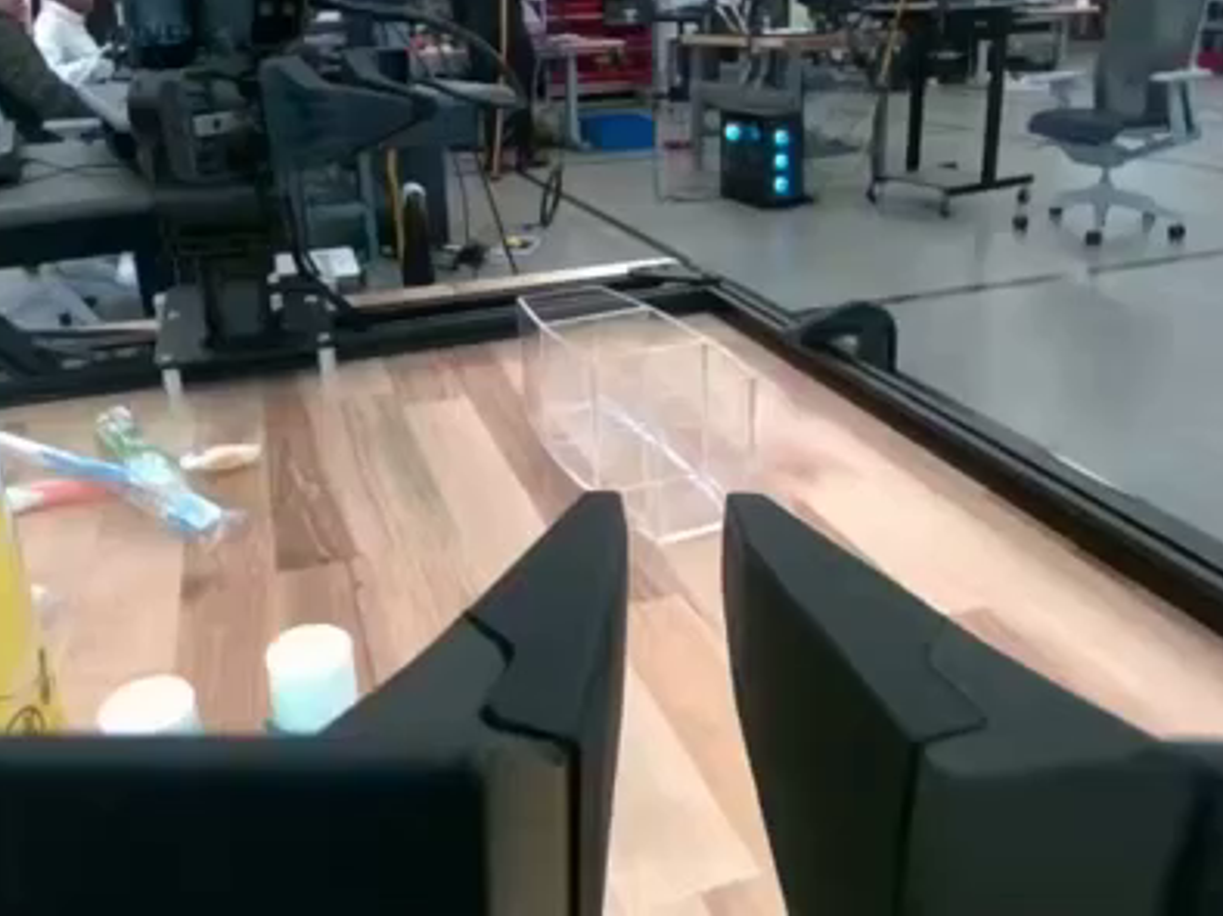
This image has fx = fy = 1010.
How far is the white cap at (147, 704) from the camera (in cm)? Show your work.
Actual size ≈ 2.3 cm
Endpoints: (100, 704), (194, 704)
Size in the image = 194 - 100 = 94 px
Depth = focal length · actual size / size in the image = 1010 · 2.3 / 94 = 24.7 cm
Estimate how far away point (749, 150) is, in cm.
498.1
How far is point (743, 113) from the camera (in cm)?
492.0
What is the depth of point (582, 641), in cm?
7.1
